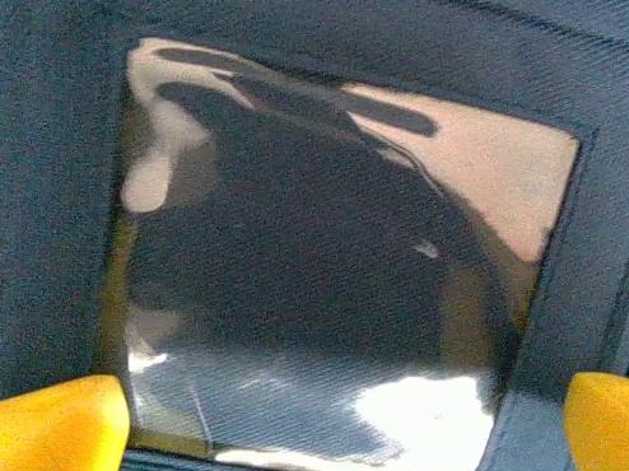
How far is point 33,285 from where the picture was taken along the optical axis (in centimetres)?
9.2

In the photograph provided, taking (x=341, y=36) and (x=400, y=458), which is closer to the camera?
(x=341, y=36)

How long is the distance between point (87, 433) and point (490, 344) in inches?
2.93

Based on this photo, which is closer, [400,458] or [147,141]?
[147,141]

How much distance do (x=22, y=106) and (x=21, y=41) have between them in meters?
0.01

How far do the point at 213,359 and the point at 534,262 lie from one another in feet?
0.21

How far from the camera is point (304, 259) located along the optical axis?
0.303 ft

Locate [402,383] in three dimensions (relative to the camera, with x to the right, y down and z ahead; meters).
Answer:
(0.018, 0.030, 0.101)

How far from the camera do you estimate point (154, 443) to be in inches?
4.05

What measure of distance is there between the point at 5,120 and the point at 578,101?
99mm

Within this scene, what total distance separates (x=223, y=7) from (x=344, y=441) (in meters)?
0.09

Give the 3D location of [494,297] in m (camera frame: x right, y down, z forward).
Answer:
(0.035, 0.012, 0.096)

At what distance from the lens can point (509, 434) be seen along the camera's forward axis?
10.5 cm

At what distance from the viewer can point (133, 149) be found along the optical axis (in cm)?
8.5

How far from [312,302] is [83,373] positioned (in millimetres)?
46

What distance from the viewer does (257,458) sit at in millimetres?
104

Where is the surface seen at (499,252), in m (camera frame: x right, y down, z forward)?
(0.035, 0.003, 0.093)

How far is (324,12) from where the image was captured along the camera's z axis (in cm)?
8.1

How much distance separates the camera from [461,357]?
0.327 feet

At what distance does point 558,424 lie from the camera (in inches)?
4.06
